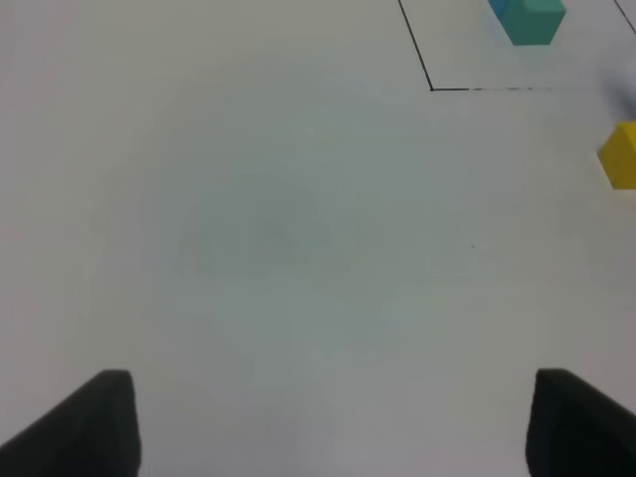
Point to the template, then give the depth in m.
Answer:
(467,55), 0.561 m

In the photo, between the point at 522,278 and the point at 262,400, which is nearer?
the point at 262,400

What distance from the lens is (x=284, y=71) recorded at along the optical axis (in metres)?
0.528

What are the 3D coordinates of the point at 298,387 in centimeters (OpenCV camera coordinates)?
(-1.1, 8.9, 35.5)

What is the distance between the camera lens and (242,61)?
1.744 feet

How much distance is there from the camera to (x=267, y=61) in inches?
21.03

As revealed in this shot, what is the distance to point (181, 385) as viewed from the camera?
0.350 meters

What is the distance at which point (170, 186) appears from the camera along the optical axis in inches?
17.38

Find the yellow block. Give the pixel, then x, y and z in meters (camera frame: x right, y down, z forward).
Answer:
(621, 153), at (0.240, -0.064, 0.482)

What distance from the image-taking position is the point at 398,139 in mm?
486

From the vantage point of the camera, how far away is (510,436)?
1.140 feet

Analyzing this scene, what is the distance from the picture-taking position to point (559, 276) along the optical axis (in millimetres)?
416

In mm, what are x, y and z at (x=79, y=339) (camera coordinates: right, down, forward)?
(-141, 62, 363)

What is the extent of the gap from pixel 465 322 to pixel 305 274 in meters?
0.108

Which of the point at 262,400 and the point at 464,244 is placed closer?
the point at 262,400

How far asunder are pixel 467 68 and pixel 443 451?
350 millimetres

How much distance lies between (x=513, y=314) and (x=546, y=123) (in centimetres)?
19.6

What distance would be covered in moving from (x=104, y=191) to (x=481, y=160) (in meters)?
0.286

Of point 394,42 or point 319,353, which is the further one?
point 394,42
